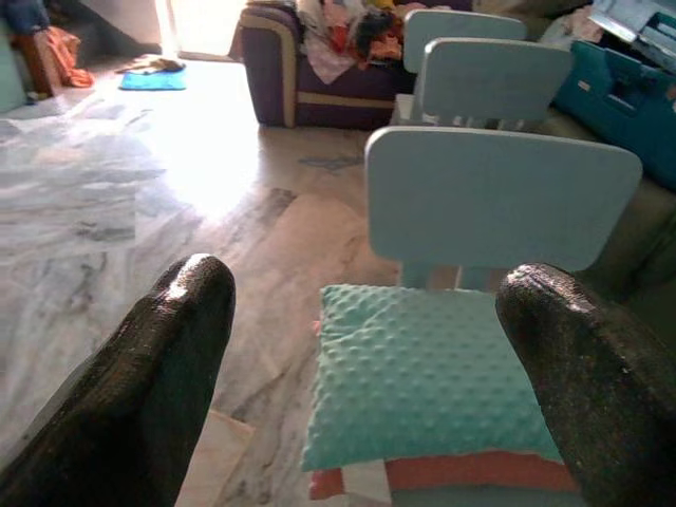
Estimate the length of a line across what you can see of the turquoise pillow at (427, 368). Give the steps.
True size ≈ 21.3 cm
Endpoints: (425, 290), (431, 455)
Apparent size = √((431 - 425)² + (455 - 290)²) = 165 px
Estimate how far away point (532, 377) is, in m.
0.09
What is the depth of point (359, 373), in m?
0.49
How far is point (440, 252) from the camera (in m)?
0.62
